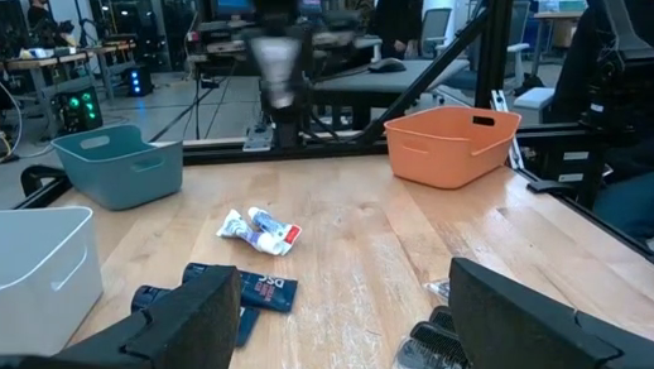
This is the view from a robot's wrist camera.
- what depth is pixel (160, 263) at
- About 42.9 centimeters.
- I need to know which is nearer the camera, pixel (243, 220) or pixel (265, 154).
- Pixel (243, 220).
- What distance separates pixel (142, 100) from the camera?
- About 426.4 centimeters.
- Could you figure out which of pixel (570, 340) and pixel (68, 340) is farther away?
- Pixel (68, 340).
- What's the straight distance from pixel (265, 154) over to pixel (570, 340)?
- About 70.0 centimeters.
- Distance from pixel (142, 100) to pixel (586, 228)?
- About 451.0 centimeters.
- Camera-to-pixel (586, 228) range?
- About 47.9 centimeters.
